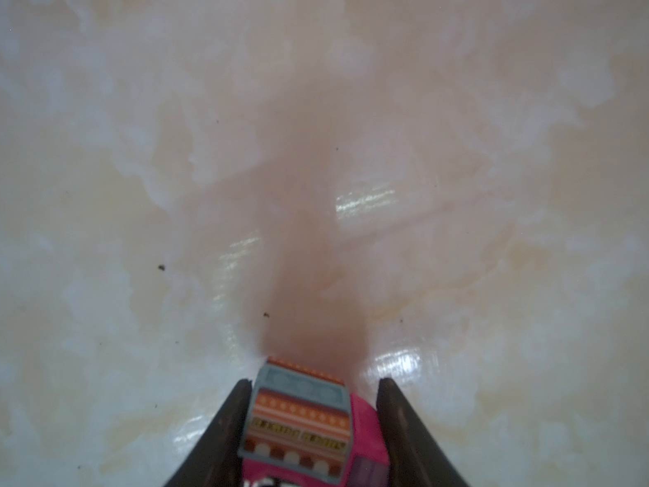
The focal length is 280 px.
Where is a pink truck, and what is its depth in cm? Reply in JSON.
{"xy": [311, 447], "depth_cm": 7.3}
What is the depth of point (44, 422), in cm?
11.3
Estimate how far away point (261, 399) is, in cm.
7.7
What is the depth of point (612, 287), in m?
0.11
